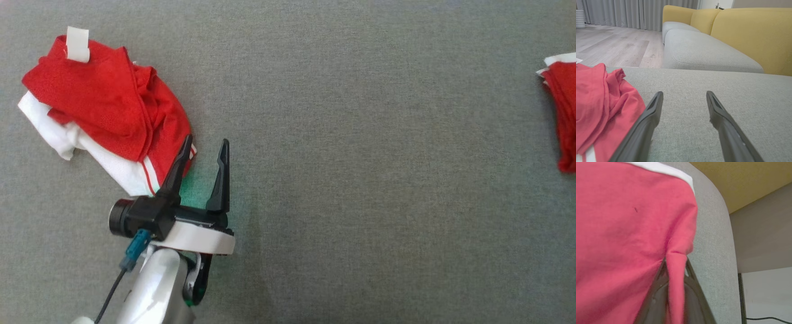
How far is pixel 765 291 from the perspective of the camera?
25.15 inches

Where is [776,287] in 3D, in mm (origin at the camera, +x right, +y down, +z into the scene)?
(401, 195, 609)

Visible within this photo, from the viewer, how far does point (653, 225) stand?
0.502 ft

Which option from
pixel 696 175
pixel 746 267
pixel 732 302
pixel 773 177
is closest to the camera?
pixel 732 302

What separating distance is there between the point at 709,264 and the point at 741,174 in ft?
0.987

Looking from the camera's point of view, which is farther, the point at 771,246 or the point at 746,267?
the point at 746,267

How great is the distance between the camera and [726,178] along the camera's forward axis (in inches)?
15.39

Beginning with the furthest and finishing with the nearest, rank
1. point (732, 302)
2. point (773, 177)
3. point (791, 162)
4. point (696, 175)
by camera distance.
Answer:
point (773, 177), point (791, 162), point (696, 175), point (732, 302)

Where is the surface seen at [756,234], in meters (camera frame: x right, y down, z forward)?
(0.240, -0.030, 0.475)

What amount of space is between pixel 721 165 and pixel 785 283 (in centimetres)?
54.3

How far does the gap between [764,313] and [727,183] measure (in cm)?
58.4

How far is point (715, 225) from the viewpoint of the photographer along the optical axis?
0.829 ft

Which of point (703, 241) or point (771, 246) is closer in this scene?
point (703, 241)

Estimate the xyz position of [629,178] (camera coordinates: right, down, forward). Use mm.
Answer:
(-66, -77, 161)

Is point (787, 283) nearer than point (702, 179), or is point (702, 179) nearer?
point (702, 179)

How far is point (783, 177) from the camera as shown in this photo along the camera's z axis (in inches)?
15.22

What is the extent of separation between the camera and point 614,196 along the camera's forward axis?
144 millimetres

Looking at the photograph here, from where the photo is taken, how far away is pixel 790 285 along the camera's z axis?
0.572 metres

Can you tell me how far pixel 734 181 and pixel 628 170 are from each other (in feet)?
1.061

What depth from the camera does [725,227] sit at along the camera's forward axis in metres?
0.283

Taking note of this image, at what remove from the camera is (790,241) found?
15.56 inches

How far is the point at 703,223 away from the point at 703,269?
7.7 cm

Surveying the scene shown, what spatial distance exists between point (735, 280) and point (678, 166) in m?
0.226
